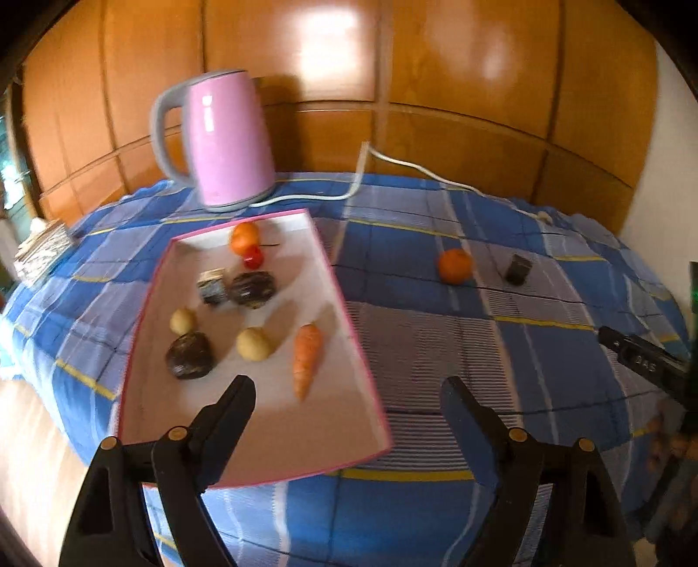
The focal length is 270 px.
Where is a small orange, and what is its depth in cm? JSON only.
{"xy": [244, 237], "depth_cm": 27.6}
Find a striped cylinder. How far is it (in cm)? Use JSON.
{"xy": [213, 286], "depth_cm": 22.1}
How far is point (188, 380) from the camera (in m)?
0.181
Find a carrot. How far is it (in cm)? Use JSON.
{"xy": [306, 356], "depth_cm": 18.6}
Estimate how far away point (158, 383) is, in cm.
17.6
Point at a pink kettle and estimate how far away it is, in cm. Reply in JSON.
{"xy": [229, 140], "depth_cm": 31.8}
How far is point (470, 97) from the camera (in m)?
0.364
